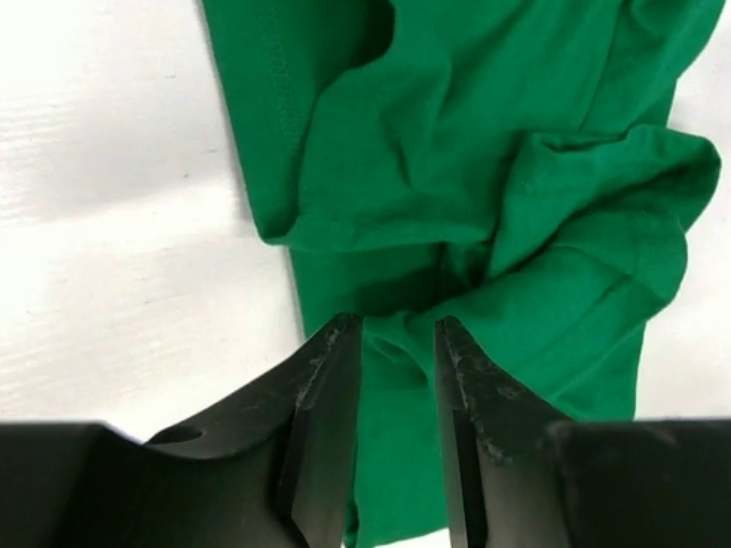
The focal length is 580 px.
The left-right offset of the green cloth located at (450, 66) with respect to the end effector is 1.6 cm right.
Ignoring sideways offset, the green cloth is ahead of the fingertips along the approach axis by 8.0 cm.
